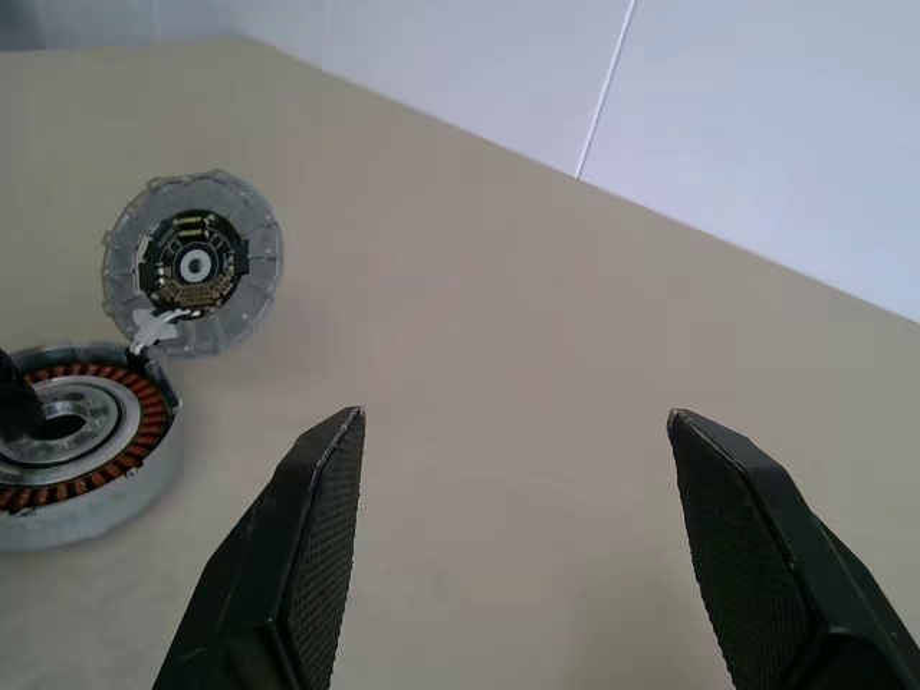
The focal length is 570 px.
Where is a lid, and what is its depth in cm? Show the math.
Pixel: (193, 247)
Opposite edges: (191, 174), (191, 355)
Size in pixels = 355 − 174 = 181 px
Real size ≈ 8.3 cm
Distance = focal length × real size ÷ size in pixels = 570 × 8.3 ÷ 181 = 26.1 cm
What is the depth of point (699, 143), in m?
0.510
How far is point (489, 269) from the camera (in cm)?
41.6
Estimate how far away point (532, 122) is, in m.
0.595
